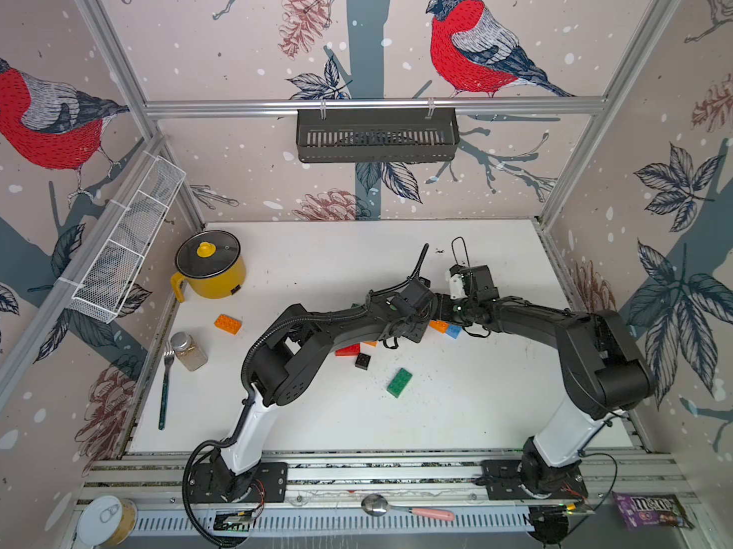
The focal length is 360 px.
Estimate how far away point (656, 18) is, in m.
0.777
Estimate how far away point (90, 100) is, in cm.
79.1
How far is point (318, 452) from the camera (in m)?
0.813
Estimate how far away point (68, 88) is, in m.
0.729
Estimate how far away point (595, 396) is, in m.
0.472
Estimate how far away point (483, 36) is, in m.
0.845
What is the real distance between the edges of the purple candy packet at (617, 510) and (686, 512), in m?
0.128
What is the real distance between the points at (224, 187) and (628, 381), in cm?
110.2
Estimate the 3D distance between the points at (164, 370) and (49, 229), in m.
0.416
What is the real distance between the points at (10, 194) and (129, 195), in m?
0.222
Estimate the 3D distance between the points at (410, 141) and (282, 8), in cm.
46.9
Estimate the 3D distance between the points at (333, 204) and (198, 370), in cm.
64.4
